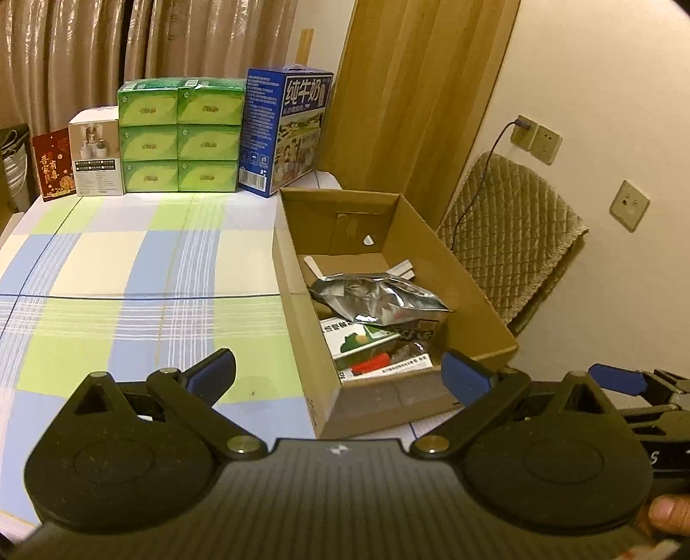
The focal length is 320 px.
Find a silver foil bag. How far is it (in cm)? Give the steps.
Pixel: (387, 300)
Edges: (371, 325), (389, 273)
Span in pixels = √((389 - 371)² + (325 - 273)²) = 55 px
Real span ≈ 6.6 cm
Depth = focal length · real span / span in pixels = 320 · 6.6 / 55 = 38.4 cm
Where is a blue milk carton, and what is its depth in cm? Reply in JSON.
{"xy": [286, 100], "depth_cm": 56.1}
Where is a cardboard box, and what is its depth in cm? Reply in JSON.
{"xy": [327, 226], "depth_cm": 53.1}
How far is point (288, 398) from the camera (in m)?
0.353
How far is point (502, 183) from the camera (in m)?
0.787
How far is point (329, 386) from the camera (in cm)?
25.9
